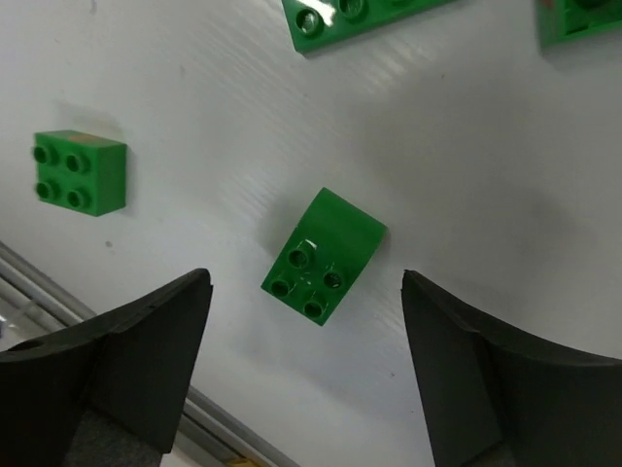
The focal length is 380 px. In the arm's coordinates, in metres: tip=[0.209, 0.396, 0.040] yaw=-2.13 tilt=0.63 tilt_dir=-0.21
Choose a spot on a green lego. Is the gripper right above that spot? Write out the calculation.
Green lego: pixel (335, 238)
Spot straight below the gripper: (307, 275)
Offset right in the image ≈ 0.011 m
Offset up in the image ≈ 0.015 m
Image right, in the arm's axes = (cos(yaw), sin(yaw)) = (cos(-2.13), sin(-2.13)) = (-0.531, -0.848)
Image up, in the arm's axes = (-sin(yaw), cos(yaw)) = (0.848, -0.531)
Move = offset right × image right + offset up × image up = 0.011 × (-0.531, -0.848) + 0.015 × (0.848, -0.531) = (0.007, -0.017) m
Goal = tip + move = (0.209, 0.396) + (0.007, -0.017) = (0.216, 0.379) m
Distance to move = √(0.007² + (-0.017)²) = 0.018 m
Lined up (within 0.02 m)? 0.018 < 0.02, so yes
